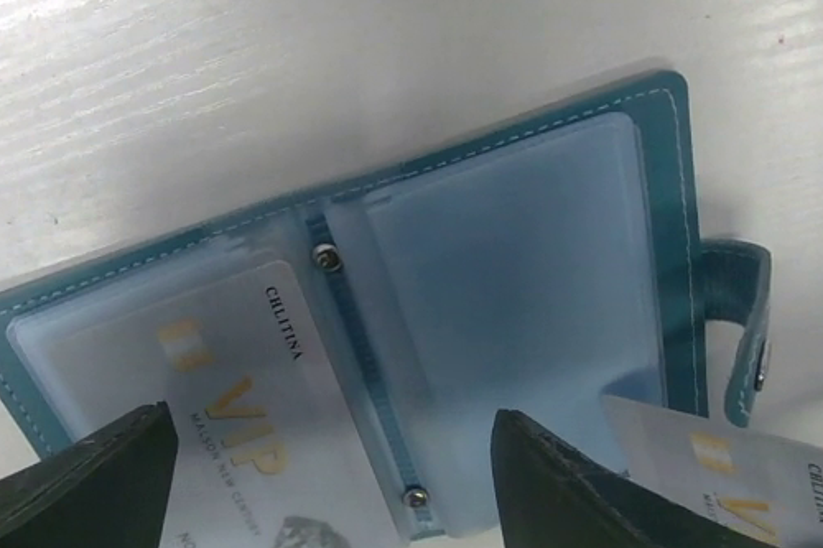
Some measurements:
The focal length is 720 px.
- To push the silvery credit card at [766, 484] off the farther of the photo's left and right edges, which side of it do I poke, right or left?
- Right.
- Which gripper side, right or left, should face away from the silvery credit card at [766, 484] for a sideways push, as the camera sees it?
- Left.
